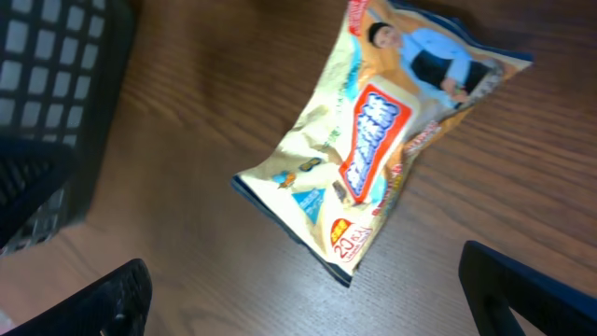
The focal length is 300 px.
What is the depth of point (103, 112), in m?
0.383
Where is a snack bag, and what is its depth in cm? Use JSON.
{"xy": [409, 74], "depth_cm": 19.3}
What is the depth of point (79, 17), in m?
0.313
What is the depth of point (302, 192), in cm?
24.3
